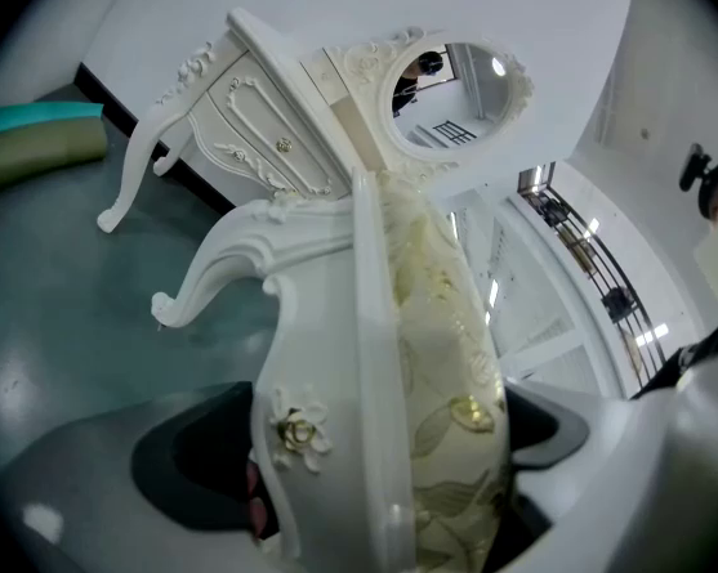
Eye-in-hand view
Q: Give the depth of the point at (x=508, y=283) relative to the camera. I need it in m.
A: 3.51 metres
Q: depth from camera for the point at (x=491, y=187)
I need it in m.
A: 2.58 metres
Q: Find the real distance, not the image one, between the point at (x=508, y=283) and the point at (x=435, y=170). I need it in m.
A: 3.99 metres
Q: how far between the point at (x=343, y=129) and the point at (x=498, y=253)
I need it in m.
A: 4.37 metres
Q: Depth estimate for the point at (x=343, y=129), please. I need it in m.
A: 0.57 metres
